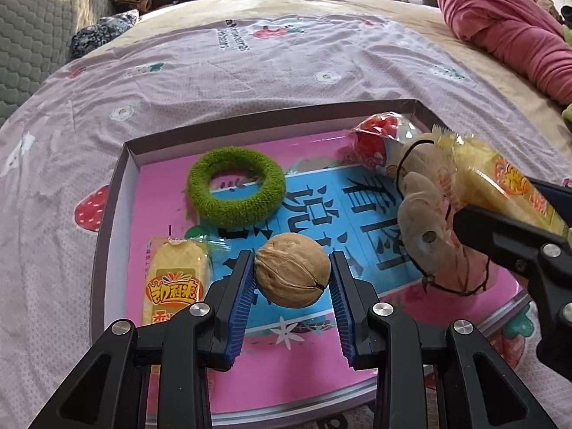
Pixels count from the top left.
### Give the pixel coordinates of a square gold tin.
not found

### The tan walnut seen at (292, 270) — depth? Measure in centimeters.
10.1 centimeters

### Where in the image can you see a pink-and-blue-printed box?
(125, 169)

